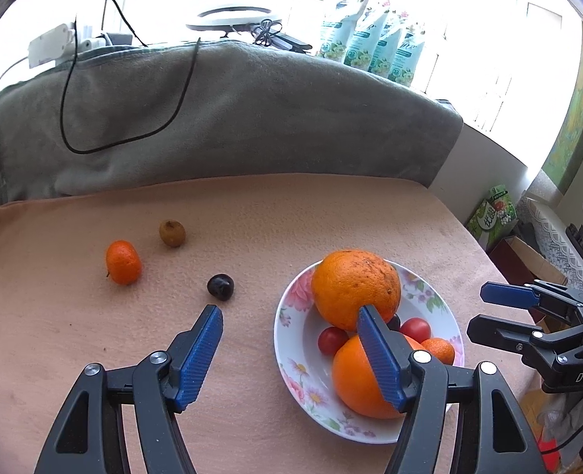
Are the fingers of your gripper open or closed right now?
Open

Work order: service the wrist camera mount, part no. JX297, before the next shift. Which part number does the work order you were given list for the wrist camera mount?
The work order lists part number JX297.

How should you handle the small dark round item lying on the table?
Grip it gently; it could roll

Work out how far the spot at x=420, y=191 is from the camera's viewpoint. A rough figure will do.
0.45 m

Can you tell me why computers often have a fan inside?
A fan moves air over the hot components to keep them from overheating.

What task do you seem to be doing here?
I seem to be moving round, fruit-like items between the table and a dish.

